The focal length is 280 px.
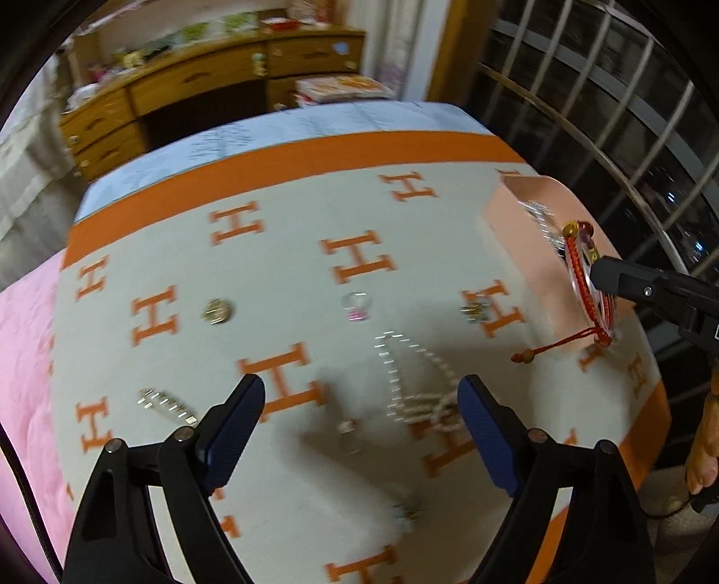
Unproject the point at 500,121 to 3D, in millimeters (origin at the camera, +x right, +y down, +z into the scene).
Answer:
(427, -545, 613)

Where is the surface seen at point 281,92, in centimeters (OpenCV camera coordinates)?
(-27.7, -76.3, 75.5)

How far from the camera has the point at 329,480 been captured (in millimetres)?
145

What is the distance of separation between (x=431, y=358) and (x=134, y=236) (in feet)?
0.999

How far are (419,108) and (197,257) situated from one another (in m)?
0.421

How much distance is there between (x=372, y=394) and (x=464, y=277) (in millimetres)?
124

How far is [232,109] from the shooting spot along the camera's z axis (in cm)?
75.1

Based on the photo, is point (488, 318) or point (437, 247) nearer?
point (488, 318)

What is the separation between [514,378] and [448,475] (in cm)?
9.0

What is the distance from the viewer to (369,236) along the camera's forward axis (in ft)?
0.755

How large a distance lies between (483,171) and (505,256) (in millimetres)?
143

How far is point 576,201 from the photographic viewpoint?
0.779 feet

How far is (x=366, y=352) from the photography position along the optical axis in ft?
0.607

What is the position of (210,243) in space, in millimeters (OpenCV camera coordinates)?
(-128, -53, 214)

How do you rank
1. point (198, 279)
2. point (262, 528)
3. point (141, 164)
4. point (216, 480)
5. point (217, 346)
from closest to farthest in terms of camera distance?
point (216, 480) < point (262, 528) < point (217, 346) < point (198, 279) < point (141, 164)

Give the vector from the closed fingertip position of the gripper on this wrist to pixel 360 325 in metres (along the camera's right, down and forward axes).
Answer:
(0.002, -0.020, 0.063)

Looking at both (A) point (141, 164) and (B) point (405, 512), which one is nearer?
(B) point (405, 512)

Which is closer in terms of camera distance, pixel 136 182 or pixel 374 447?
pixel 374 447

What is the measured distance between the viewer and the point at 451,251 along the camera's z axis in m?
0.233

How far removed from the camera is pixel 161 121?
0.657 metres

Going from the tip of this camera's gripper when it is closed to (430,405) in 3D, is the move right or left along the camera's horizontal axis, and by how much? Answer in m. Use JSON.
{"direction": "right", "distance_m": 0.049}

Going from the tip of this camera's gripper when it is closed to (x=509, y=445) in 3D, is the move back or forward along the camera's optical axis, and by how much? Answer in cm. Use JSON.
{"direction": "back", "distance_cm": 6.5}

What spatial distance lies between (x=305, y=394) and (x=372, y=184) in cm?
20.8

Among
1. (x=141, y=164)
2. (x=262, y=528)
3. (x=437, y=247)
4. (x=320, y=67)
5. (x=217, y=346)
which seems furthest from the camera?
(x=320, y=67)

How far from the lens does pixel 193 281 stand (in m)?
0.196

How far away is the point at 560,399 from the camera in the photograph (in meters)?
0.178

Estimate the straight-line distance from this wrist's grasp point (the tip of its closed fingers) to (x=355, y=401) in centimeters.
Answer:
4.8
